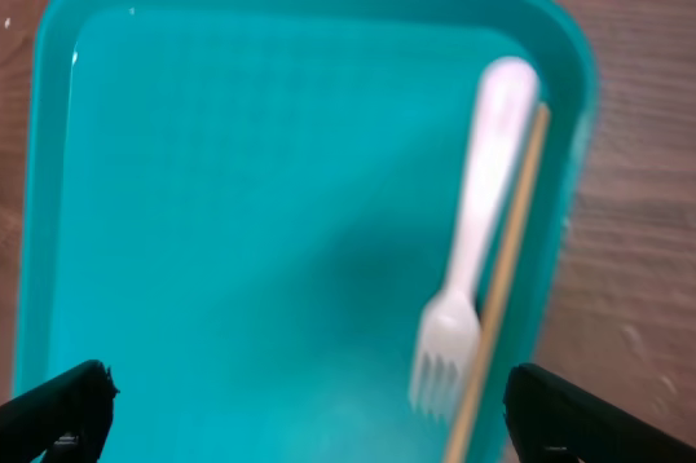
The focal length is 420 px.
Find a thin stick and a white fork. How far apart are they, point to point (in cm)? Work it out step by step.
Thin stick: at (514, 230), depth ≈ 18.7 cm
White fork: at (509, 84), depth ≈ 17.6 cm
Difference across the image ≈ 6.2 cm
Depth difference = 18.7 - 17.6 = 1.1 cm
Total distance = √(difference across the image² + depth difference²) = √(6.2² + 1.1²) = 6.3 cm
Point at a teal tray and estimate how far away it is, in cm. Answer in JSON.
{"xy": [250, 123], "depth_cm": 23.0}
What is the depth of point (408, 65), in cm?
19.8
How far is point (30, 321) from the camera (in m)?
0.296
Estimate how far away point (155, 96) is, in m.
0.249
